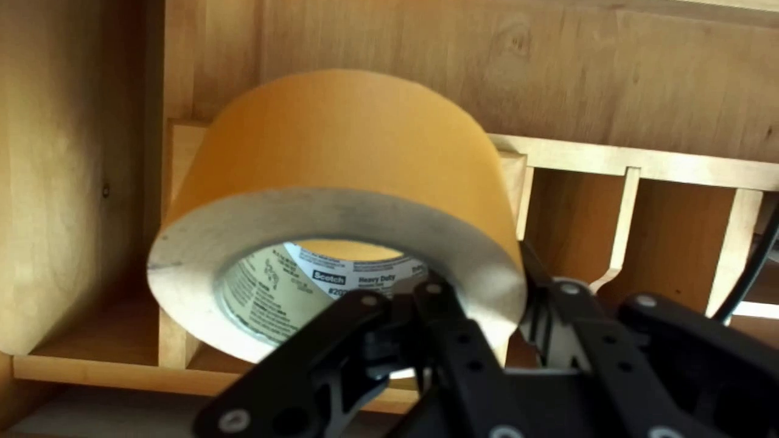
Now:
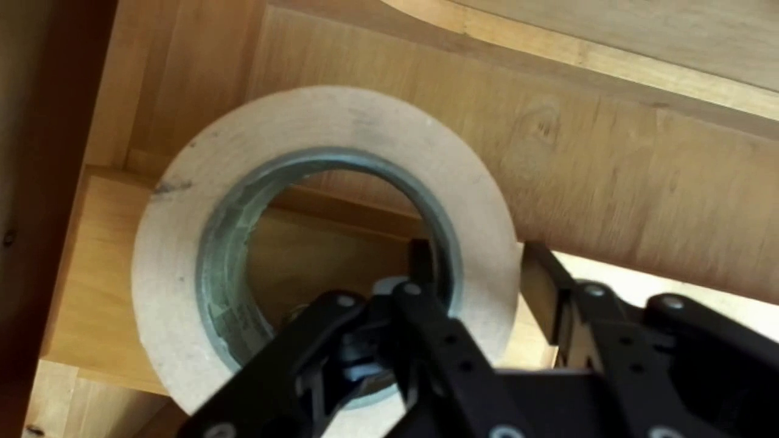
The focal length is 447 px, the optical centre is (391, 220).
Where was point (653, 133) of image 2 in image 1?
[615, 32]
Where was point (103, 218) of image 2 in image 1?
[188, 154]
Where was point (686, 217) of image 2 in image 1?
[649, 103]
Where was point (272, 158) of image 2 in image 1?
moved
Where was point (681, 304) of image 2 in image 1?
on the gripper
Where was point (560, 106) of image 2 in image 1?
[529, 20]
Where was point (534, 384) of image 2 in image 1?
on the gripper
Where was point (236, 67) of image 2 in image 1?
[251, 28]
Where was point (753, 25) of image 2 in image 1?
out of view
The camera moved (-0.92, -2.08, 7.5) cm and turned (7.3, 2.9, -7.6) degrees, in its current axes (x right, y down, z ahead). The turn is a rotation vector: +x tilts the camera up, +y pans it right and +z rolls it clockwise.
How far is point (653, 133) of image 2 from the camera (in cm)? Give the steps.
Same point in image 1: (615, 32)
Lens distortion: small
Corrected for the turn = (615, 32) rotated by (-7.3, -2.9, 7.6) degrees = (597, 127)
Shift in x = 597 − 653 = -56 px
Pixels from centre = 597 − 391 = 206 px
Depth = (focal length × move right − pixels from centre × move ahead) / shift = (447 × (-0.92) − 206 × 7.5) / (-56) = (-411.24 − 1545) / (-56) = -1956.24 / (-56) = 34.9 cm
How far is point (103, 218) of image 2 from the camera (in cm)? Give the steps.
Same point in image 1: (188, 154)
Lens distortion: small
Corrected for the turn = (188, 154) rotated by (-7.3, -2.9, 7.6) degrees = (170, 182)
Shift in x = 170 − 103 = 67 px
Pixels from centre = 170 − 391 = -221 px
Depth = (focal length × move right − pixels from centre × move ahead) / shift = (447 × (-0.92) − (-221) × 7.5) / 67 = (-411.24 − (-1657.5)) / 67 = 1246.26 / 67 = 18.6 cm
